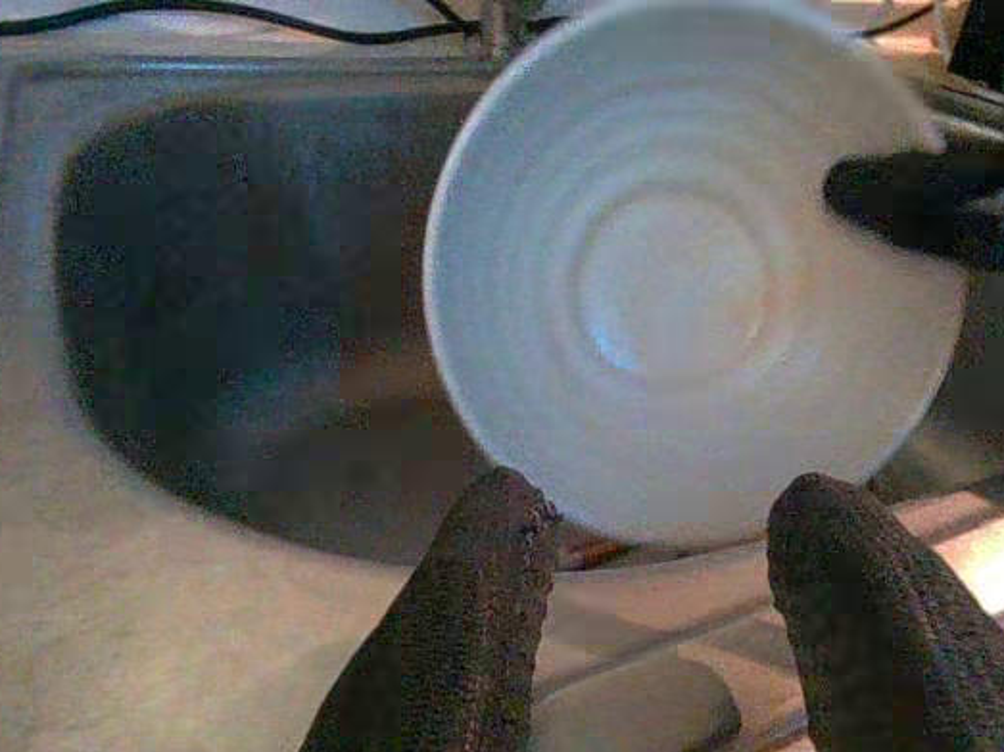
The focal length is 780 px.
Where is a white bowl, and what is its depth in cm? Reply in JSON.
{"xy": [669, 336], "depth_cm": 26.2}
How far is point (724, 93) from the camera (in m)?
0.234
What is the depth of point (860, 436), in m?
0.243
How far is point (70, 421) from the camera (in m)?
0.157
